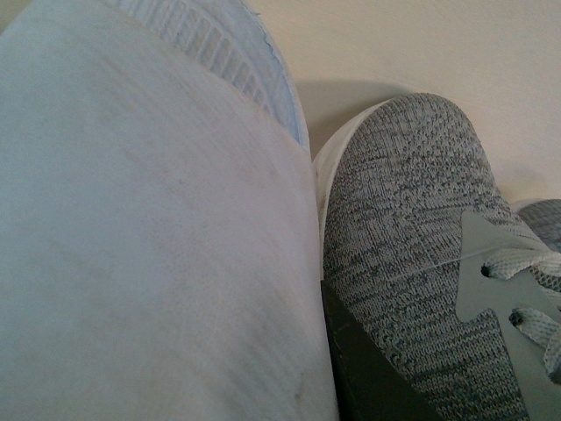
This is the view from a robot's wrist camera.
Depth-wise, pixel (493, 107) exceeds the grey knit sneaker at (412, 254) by 5.4cm.
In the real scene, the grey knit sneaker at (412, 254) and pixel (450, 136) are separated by 5.4cm, point to point.
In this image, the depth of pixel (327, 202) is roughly 11.3cm.
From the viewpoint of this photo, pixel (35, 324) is 5.3cm away.
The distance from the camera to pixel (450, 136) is 12.3cm.
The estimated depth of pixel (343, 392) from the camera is 6.3cm.
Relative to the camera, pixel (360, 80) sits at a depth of 13.8cm.
